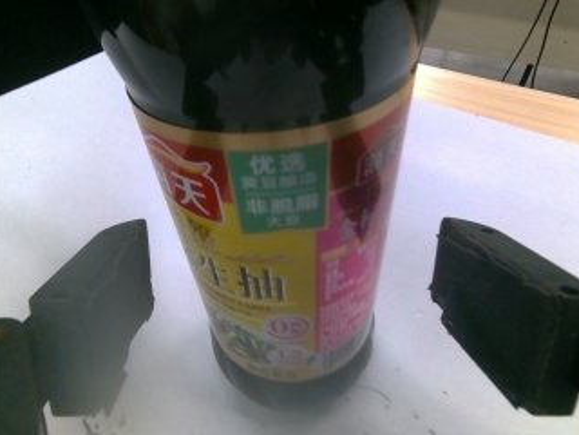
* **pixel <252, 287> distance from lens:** 9.5 centimeters.
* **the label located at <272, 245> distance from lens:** 8.4 centimeters.
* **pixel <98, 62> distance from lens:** 42.8 centimeters.
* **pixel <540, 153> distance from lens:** 26.3 centimeters.
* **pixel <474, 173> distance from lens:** 25.3 centimeters.
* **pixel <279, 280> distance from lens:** 9.2 centimeters.
